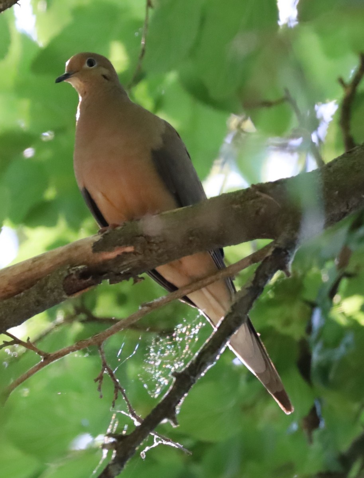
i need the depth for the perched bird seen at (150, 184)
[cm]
57.0 centimetres
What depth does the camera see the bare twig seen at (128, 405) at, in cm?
45.6 centimetres
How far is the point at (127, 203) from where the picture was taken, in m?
0.576 metres
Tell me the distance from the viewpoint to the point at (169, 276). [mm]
596 millimetres
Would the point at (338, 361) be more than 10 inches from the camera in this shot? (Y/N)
Y
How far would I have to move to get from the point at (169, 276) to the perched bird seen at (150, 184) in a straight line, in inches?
2.9 inches
